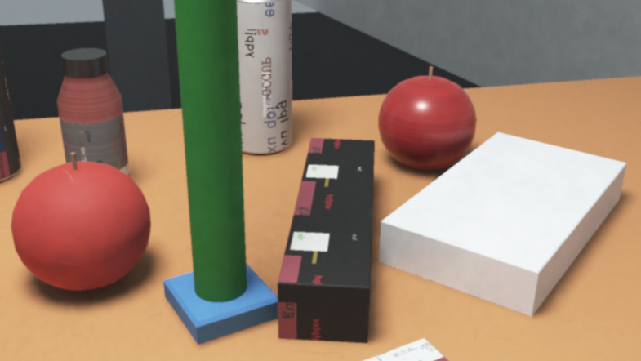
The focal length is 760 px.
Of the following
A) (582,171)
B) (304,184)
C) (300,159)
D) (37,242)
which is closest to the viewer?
(37,242)

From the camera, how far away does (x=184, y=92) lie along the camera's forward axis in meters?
0.38

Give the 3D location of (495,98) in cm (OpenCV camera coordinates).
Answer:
(18.0, -8.5, 78.1)

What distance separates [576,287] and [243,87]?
0.30 metres

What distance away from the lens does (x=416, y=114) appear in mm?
578

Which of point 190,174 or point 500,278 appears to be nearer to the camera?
point 190,174

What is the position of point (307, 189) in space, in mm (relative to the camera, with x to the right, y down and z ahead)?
(-9, 6, 501)

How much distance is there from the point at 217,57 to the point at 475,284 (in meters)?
0.21

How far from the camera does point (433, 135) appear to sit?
578 millimetres

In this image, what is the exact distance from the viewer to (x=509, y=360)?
40.3 centimetres

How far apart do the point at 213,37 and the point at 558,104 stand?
0.50 metres

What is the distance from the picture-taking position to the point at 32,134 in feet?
2.22

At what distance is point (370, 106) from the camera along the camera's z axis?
754mm

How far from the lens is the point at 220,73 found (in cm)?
36.7

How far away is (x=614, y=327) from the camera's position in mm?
430

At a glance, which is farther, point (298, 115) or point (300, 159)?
point (298, 115)

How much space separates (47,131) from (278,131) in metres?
0.22
